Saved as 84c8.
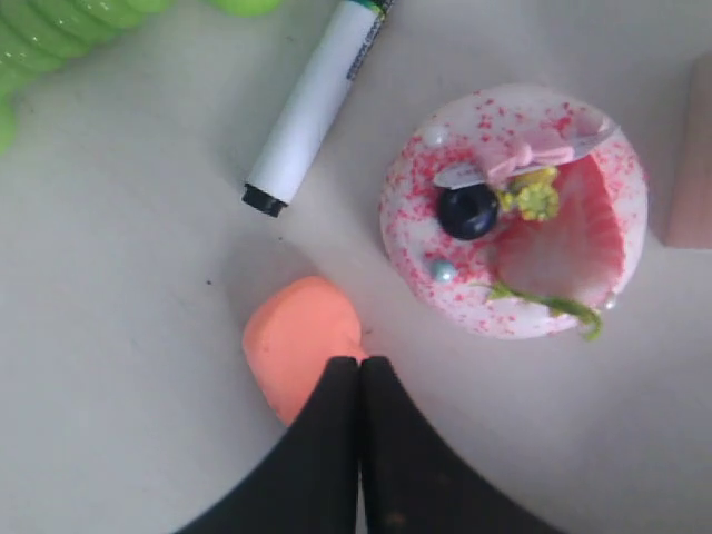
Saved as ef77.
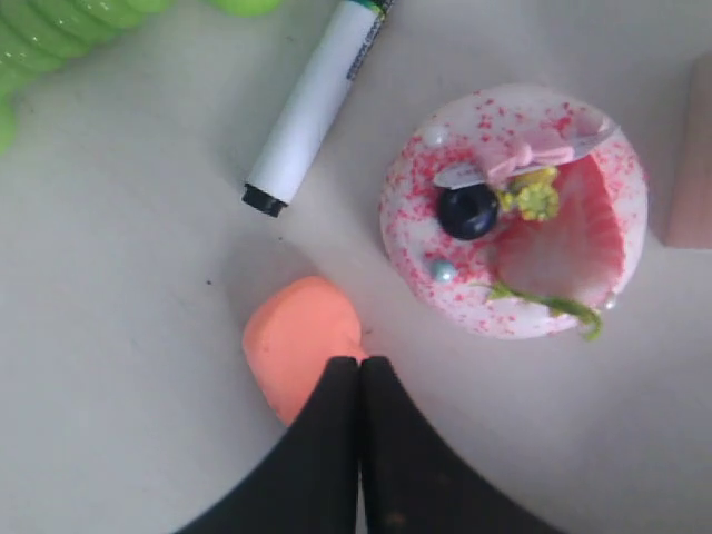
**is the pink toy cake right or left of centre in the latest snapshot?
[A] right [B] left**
A

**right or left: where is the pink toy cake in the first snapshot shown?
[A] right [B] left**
A

